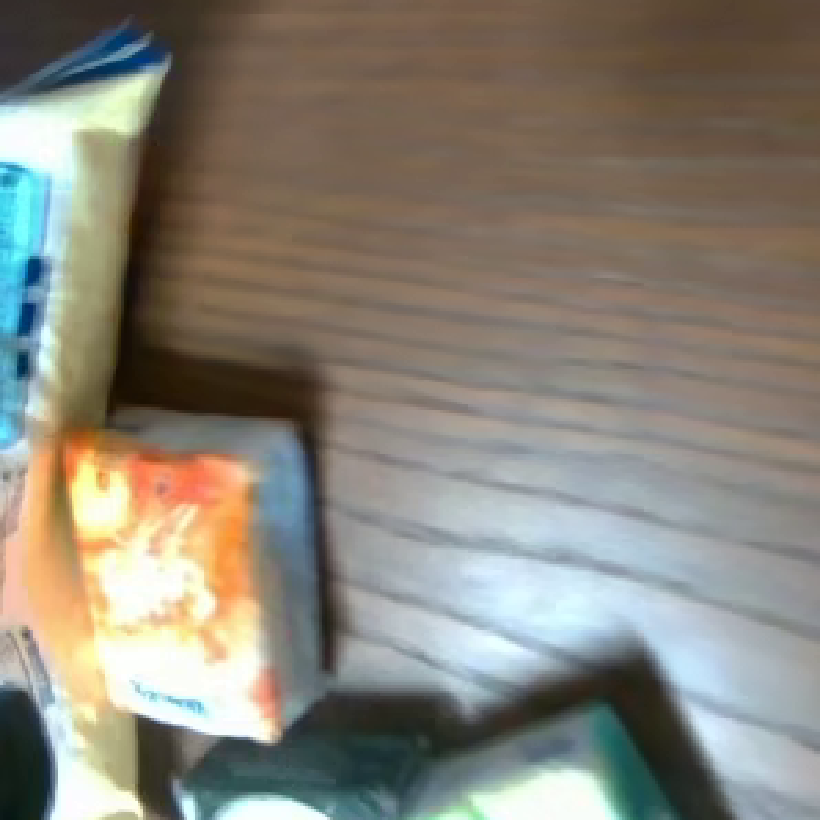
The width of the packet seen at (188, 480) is 5 centimetres.
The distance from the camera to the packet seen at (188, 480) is 19 centimetres.
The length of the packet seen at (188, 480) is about 8 centimetres.
